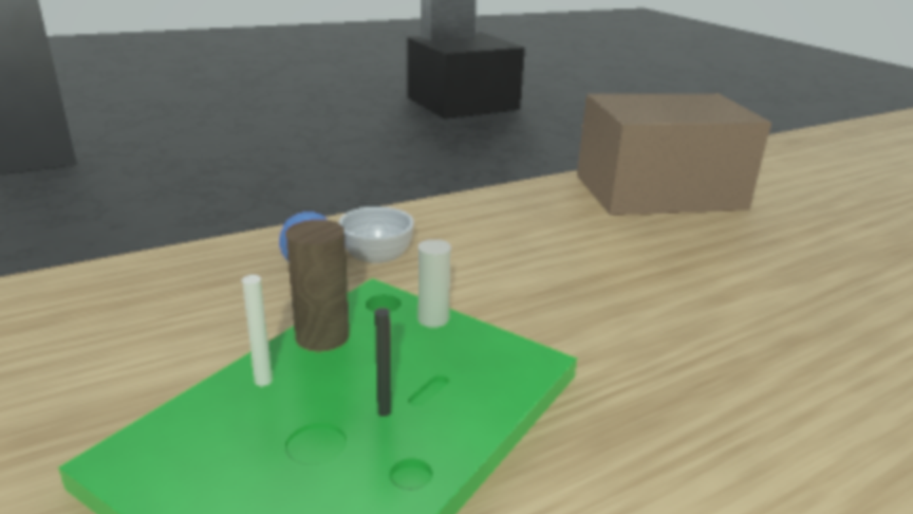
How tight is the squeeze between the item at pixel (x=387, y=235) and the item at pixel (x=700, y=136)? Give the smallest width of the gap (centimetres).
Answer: 17.6 cm.
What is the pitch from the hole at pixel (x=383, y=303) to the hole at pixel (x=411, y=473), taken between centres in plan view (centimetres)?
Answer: 14.1 cm.
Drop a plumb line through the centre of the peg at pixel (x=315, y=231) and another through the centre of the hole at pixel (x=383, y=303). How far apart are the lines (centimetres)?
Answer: 4.7 cm.
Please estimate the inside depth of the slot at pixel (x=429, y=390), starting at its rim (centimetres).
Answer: 0.4 cm.
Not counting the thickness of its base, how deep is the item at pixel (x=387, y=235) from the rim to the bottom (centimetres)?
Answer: 2.1 cm.
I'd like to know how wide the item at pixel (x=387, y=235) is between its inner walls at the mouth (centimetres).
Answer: 5.0 cm.
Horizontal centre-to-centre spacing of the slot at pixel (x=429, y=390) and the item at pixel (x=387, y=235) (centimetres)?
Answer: 18.4 cm.
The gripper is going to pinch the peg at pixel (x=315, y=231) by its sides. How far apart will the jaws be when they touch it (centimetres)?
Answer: 3.0 cm.
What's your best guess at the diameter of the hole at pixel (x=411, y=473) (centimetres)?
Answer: 1.9 cm.
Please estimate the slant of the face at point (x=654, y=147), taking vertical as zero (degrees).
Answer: 0 deg.
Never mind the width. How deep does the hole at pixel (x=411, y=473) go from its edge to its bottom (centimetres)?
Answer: 0.5 cm.
